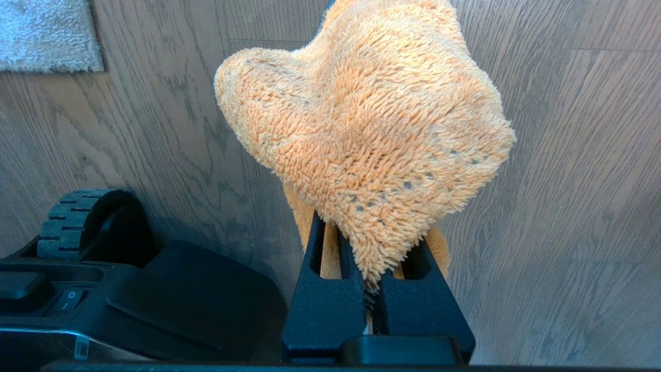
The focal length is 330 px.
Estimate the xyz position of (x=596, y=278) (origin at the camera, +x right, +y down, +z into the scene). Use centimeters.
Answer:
(30.9, 10.5, 38.4)

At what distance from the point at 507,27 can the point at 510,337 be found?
1.275 feet

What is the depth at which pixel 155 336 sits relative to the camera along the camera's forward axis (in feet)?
1.04

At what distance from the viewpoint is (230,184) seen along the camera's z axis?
0.43 m

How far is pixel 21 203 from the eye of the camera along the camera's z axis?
48.8 cm

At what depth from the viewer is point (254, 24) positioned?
0.33 meters

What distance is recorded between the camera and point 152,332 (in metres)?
0.32

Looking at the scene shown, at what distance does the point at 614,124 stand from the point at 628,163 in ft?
0.15

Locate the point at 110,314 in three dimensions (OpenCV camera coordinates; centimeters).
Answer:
(-20.5, 11.7, 30.4)

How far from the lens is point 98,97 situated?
1.272 feet

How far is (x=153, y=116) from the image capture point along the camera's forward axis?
15.49 inches

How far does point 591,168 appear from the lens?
1.061 ft

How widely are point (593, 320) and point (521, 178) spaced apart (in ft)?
0.77

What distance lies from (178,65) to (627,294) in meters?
0.58

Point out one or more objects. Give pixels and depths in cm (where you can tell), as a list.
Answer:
- dark base housing (155, 299): 35.0 cm
- orange fluffy cloth (372, 113)

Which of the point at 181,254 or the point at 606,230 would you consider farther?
the point at 181,254

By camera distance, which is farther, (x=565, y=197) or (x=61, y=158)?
(x=61, y=158)
